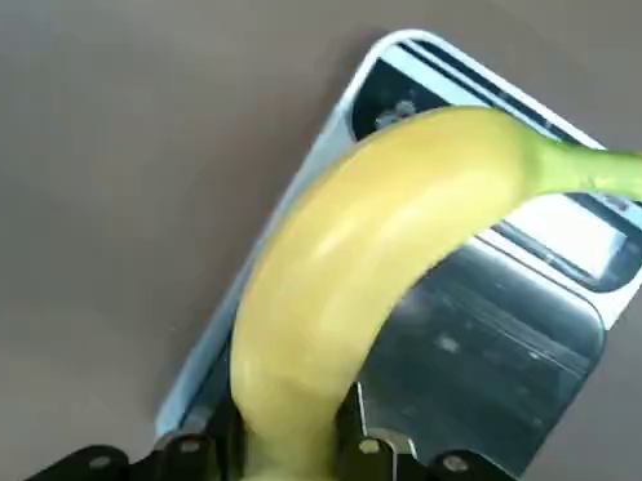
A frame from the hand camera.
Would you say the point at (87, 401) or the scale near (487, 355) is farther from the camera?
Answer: The point at (87, 401)
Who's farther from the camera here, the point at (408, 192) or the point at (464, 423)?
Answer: The point at (464, 423)
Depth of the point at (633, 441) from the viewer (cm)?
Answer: 24.0 cm
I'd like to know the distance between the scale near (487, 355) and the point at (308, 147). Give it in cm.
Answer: 11.1 cm
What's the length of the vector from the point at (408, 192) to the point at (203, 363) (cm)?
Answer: 12.6 cm
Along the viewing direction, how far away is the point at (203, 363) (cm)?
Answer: 20.4 cm
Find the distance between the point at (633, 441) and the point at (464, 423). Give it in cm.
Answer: 10.3 cm
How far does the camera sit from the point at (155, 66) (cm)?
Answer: 20.3 cm
